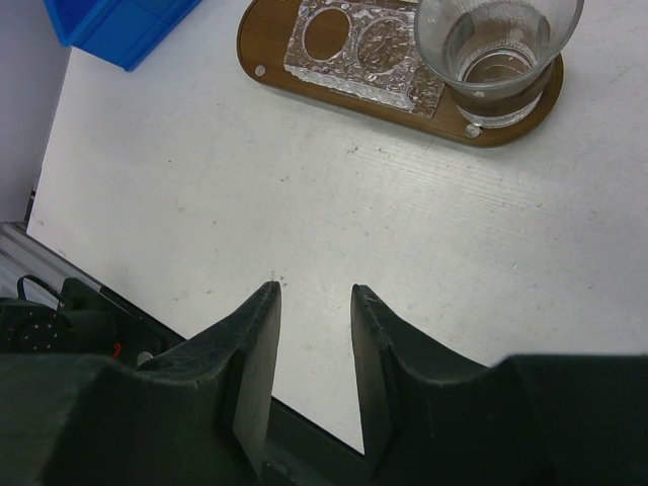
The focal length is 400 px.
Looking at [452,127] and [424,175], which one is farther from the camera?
[424,175]

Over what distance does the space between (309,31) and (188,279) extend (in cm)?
30.6

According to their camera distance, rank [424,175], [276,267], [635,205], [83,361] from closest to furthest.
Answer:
[83,361] < [635,205] < [424,175] < [276,267]

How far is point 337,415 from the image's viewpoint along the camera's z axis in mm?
386

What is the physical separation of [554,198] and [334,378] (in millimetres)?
251

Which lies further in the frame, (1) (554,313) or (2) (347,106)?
(2) (347,106)

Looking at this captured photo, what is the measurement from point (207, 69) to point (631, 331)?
48.2 cm

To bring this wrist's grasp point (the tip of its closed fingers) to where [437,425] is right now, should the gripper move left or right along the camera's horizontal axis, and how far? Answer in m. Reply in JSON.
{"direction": "right", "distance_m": 0.018}

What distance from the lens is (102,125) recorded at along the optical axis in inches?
21.18

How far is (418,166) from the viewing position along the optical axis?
0.357 meters

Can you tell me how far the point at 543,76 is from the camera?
9.47 inches

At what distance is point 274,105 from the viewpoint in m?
0.423

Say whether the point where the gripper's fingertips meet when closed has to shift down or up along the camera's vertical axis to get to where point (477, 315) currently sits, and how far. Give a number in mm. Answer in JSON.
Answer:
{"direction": "down", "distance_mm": 43}

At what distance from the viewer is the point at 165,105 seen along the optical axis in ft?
1.605

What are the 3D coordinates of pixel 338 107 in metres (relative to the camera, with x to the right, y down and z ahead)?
(0.016, -0.131, 0.391)

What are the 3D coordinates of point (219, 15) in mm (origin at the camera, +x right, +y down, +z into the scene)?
(-119, -261, 457)

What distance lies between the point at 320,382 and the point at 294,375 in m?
0.030

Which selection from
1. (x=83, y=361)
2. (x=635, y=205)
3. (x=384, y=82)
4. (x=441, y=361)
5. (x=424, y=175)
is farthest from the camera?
(x=424, y=175)

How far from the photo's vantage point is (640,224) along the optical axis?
28.8cm

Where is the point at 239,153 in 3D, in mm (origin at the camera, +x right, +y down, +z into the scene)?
(-91, -98, 441)

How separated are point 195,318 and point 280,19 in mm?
334

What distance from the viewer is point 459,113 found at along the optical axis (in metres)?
0.318

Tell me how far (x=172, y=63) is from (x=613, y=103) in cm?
45.9

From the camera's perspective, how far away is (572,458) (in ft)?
0.094

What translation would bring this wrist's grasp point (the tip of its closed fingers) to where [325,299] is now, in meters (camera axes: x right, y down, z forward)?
(0.006, 0.038, 0.244)

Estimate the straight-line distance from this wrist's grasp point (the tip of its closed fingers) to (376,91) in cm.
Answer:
17.9

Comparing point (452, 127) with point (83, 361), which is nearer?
point (83, 361)
